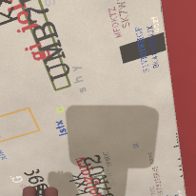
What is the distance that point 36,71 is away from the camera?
0.16 m

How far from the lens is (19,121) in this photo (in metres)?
0.18

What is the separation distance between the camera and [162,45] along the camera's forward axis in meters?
0.17

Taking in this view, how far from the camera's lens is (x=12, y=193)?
8.39 inches

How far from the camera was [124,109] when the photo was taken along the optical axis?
0.19 m

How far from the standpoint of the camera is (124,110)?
186 millimetres

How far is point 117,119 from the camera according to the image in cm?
18.9

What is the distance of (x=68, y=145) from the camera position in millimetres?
195
